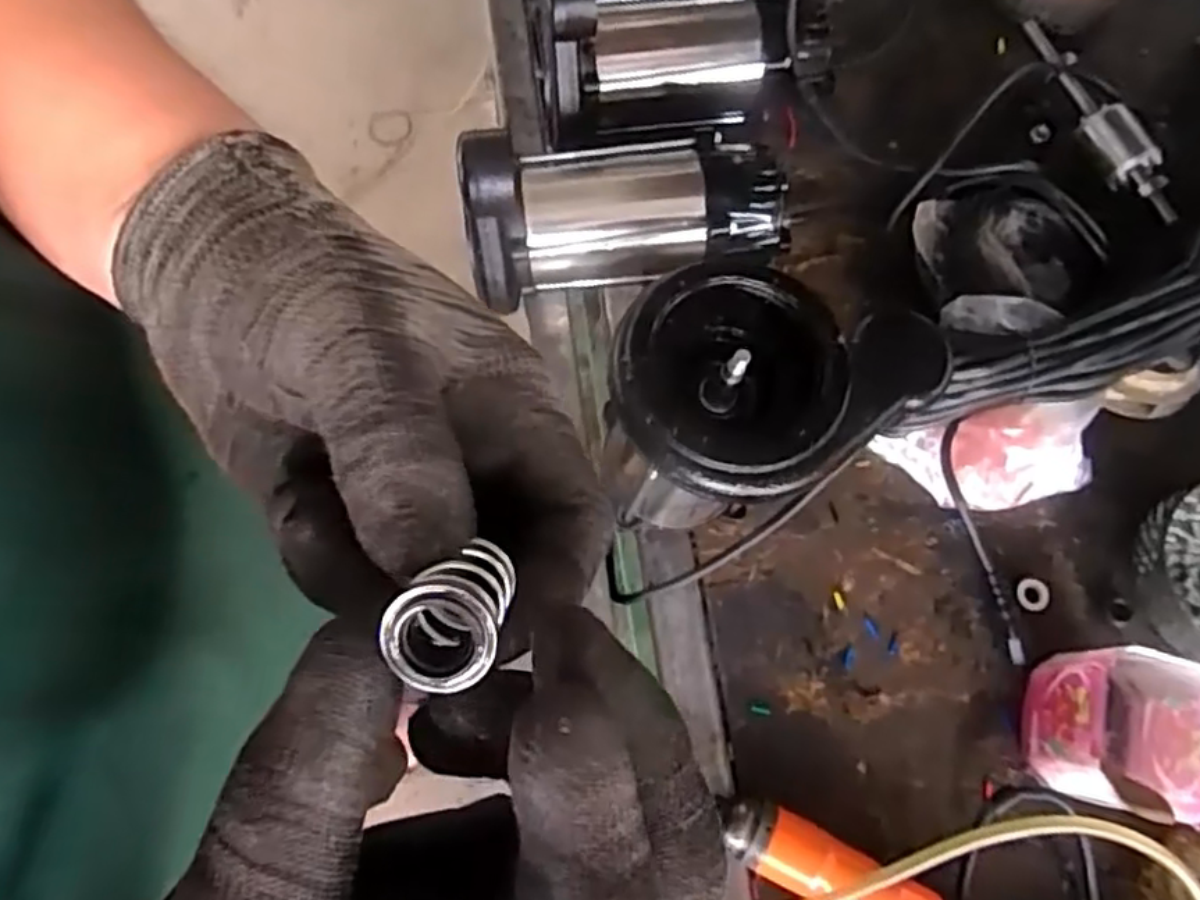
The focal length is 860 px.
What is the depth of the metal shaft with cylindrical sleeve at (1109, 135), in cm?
72.9
